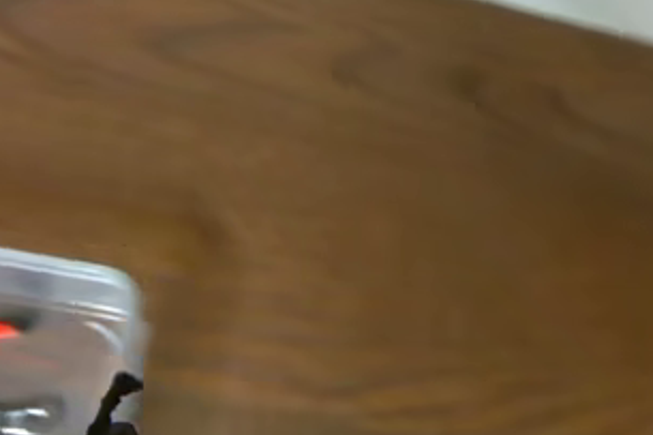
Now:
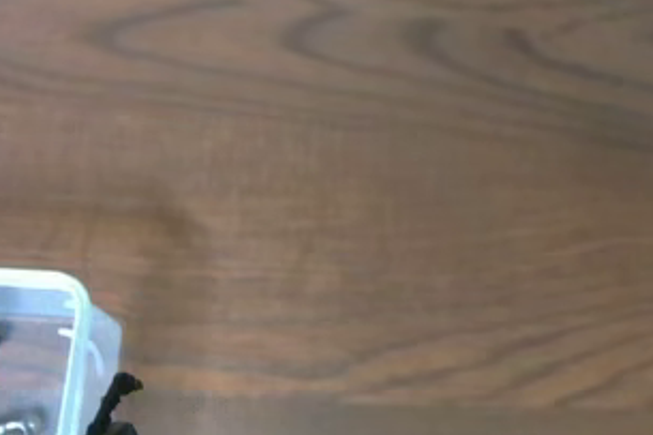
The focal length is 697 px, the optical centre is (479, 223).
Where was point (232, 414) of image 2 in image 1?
[245, 425]
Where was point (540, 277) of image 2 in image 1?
[553, 325]
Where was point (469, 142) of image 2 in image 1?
[499, 188]
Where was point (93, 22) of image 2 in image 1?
[155, 30]
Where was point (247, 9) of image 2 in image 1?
[302, 36]
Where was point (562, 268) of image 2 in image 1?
[574, 319]
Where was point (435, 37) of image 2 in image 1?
[477, 85]
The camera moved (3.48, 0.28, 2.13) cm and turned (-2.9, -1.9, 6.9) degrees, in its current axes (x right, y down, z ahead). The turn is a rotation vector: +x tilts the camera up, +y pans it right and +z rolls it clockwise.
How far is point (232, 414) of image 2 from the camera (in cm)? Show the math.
In image 1: (245, 425)
Lens distortion: small
With the camera's turn undone = (245, 425) rotated by (2.9, 1.9, -6.9) degrees = (297, 410)
Disparity in x = 297 - 232 = 65 px
Pixels from centre = 297 - 479 = -182 px
Depth = (focal length * move right - pixels from centre * move ahead) / disparity = (697 * 3.48 - (-182) * 2.13) / 65 = (2425.56 - (-387.66)) / 65 = 2813.22 / 65 = 43.3 cm
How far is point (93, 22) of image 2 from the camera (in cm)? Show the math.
In image 1: (155, 30)
Lens distortion: small
With the camera's turn undone = (155, 30) rotated by (2.9, 1.9, -6.9) degrees = (156, 34)
Disparity in x = 156 - 93 = 63 px
Pixels from centre = 156 - 479 = -323 px
Depth = (focal length * move right - pixels from centre * move ahead) / disparity = (697 * 3.48 - (-323) * 2.13) / 63 = (2425.56 - (-687.99)) / 63 = 3113.55 / 63 = 49.4 cm
